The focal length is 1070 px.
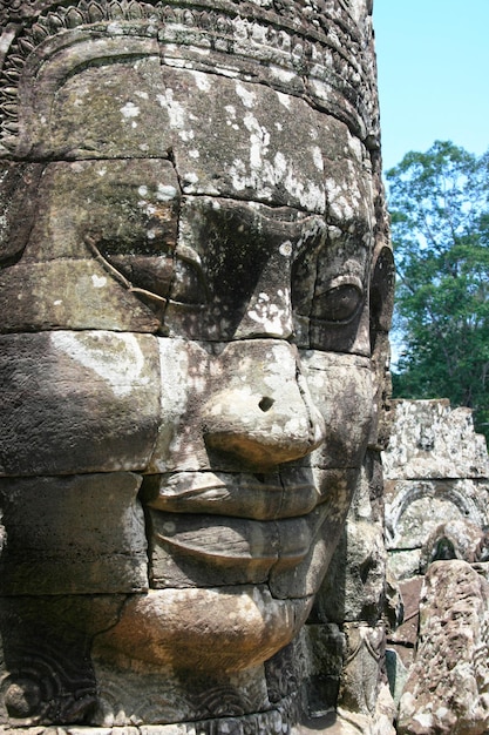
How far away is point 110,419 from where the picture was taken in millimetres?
3676

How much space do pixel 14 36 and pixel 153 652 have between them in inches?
89.6

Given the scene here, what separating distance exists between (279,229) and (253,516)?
3.49 feet

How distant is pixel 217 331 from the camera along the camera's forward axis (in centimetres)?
396

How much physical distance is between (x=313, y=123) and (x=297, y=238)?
1.68 feet

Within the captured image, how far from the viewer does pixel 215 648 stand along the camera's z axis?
385 cm

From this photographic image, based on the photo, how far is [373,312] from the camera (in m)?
5.12

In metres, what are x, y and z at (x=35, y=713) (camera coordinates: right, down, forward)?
(-0.74, 1.23, 3.79)

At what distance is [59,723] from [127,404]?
1.17 m

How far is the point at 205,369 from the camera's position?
154 inches

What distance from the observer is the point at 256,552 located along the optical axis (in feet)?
12.8

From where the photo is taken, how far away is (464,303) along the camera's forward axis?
29.6 metres

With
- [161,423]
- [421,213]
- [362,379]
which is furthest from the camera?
[421,213]

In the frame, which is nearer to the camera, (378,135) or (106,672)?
(106,672)

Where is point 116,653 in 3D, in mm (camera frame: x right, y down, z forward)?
(-469, 1048, 3918)

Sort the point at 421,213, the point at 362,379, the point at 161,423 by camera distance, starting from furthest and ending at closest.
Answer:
the point at 421,213 → the point at 362,379 → the point at 161,423

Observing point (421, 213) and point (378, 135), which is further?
point (421, 213)

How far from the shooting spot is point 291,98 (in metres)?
4.16

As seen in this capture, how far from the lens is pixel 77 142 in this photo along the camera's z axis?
12.4ft

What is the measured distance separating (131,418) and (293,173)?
3.75 ft

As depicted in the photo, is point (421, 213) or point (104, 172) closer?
point (104, 172)

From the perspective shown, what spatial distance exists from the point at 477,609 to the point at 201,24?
289 cm

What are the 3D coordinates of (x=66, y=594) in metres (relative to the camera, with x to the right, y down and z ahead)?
(-0.63, 0.81, 3.80)
